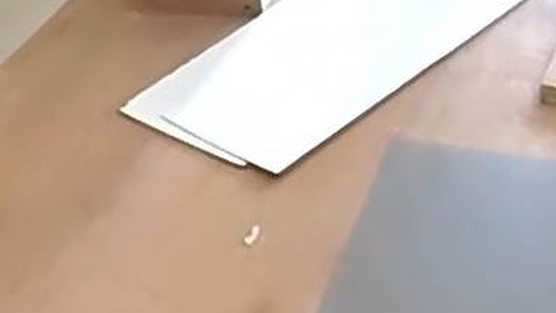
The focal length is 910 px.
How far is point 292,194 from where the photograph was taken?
2.524 feet

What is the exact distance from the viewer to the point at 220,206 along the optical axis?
0.773 meters

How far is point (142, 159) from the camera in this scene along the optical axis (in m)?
0.845

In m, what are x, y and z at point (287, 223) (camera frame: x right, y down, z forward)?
(0.008, 0.055, 0.742)

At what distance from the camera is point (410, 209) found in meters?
0.748

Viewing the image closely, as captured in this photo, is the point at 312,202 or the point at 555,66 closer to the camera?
the point at 312,202

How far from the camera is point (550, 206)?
715mm

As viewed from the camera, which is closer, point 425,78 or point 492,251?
point 492,251

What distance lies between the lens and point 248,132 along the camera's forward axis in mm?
1200

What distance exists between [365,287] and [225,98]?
563mm

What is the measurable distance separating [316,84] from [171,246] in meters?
0.479

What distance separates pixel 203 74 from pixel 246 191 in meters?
0.461

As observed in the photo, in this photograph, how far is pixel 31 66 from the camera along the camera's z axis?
101.0cm

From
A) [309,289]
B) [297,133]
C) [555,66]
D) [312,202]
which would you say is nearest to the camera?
[309,289]

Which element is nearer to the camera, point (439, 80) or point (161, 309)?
point (161, 309)

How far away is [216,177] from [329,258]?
141 mm

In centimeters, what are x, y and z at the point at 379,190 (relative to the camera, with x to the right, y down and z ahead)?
(8.6, 2.9, 76.7)

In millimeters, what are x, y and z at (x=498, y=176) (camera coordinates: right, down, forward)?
(187, 17, 757)

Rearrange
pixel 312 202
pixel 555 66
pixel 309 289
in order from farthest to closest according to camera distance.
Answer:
pixel 555 66
pixel 312 202
pixel 309 289

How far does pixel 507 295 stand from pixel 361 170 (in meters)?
0.187

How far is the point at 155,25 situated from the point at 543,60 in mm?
441

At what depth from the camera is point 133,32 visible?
3.435 feet

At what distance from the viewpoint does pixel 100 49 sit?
40.85 inches
